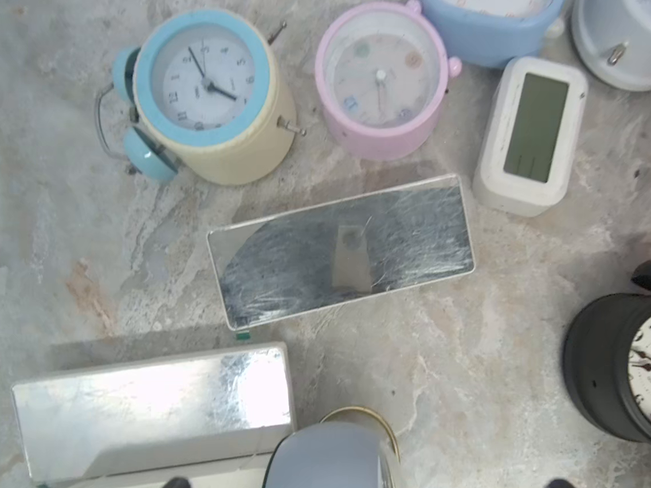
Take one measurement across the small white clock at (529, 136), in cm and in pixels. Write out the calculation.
Physical span ~ 5.4 cm
Opposite edges: (487, 126), (574, 147)
Span in the image = sqrt((574 - 487)**2 + (147 - 126)**2) = 89 px
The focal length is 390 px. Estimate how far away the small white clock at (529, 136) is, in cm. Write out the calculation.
Depth = focal length * physical span / span in the image = 390 * 5.4 / 89 = 23.7 cm
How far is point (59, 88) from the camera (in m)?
0.268
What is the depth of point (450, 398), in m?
0.252
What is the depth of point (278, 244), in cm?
23.5
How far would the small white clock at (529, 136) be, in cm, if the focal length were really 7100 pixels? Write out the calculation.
Depth = focal length * physical span / span in the image = 7100 * 5.4 / 89 = 430.8 cm
